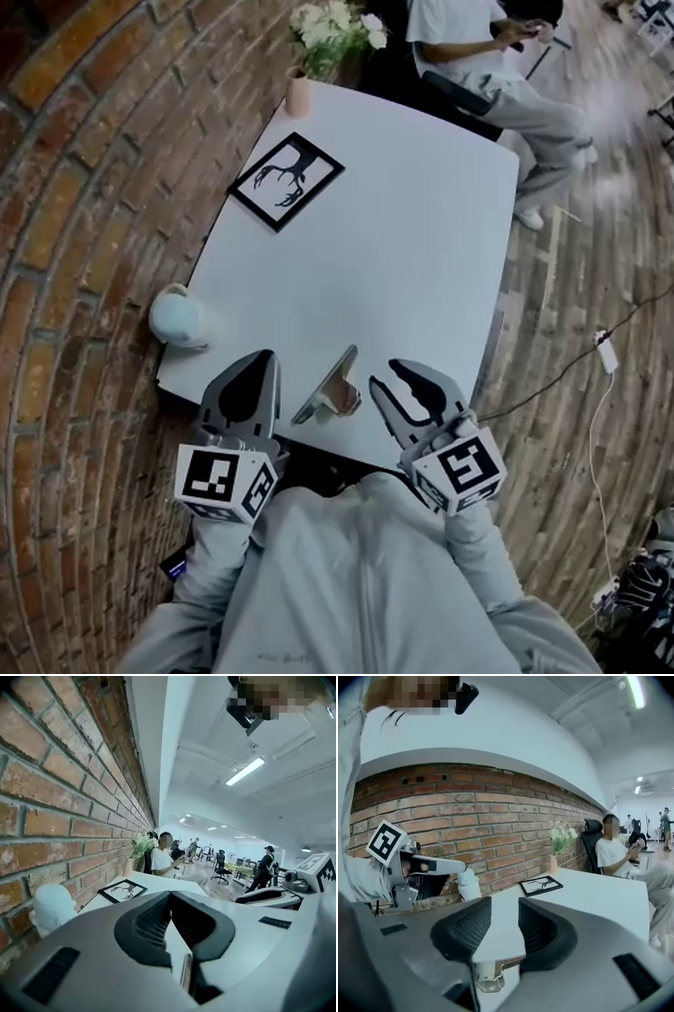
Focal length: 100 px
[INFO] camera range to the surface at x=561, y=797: 79.4 centimeters.
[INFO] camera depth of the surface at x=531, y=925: 7.6 centimeters.
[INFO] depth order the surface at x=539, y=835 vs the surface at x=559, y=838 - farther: The surface at x=539, y=835.
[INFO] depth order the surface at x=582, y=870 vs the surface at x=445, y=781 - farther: The surface at x=582, y=870.
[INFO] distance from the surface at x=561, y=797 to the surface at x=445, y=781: 90.2 centimeters.
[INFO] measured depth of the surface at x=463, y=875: 33.2 centimeters.
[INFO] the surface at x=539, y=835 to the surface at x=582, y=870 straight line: 90.1 centimeters.
